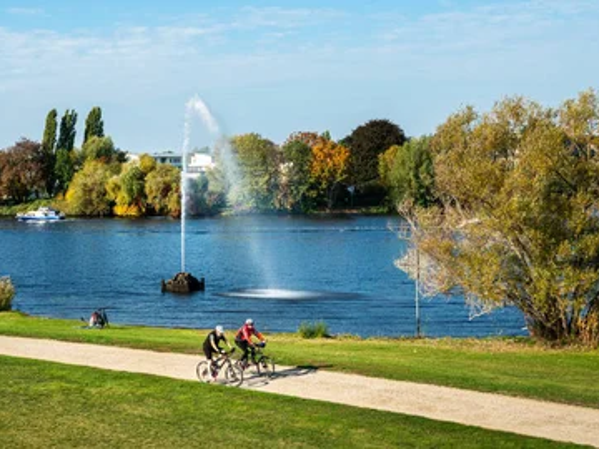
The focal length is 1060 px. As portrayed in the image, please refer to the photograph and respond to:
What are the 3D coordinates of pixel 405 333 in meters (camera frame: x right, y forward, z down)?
(4.85, 49.04, 5.02)

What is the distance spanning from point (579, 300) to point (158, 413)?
20428 millimetres

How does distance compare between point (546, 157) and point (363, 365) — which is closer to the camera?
point (363, 365)

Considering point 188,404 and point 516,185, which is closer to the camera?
point 188,404

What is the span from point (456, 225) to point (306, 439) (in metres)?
20.7

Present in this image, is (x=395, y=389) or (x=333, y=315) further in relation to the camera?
(x=333, y=315)

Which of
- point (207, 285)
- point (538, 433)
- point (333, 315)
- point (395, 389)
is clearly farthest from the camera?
point (207, 285)

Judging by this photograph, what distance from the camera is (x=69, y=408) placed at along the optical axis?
2388 centimetres

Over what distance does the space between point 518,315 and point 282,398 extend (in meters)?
33.6

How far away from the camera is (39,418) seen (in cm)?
2302

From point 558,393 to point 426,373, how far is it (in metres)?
3.72

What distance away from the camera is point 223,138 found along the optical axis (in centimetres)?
7431

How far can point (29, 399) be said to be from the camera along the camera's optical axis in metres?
24.7

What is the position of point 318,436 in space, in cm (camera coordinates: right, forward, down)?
(39, 2170, 435)

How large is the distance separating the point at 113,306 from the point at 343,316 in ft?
44.1

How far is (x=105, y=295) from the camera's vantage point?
6504 cm

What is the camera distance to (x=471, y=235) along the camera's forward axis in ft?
132

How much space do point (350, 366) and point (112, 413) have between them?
8.11m

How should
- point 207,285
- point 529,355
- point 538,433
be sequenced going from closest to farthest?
point 538,433 < point 529,355 < point 207,285

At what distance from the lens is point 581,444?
69.0ft

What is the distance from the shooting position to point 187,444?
21.0 m

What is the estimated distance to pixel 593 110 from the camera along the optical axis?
40.4 metres

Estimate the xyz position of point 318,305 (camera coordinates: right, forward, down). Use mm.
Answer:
(1073, 59945, 4570)
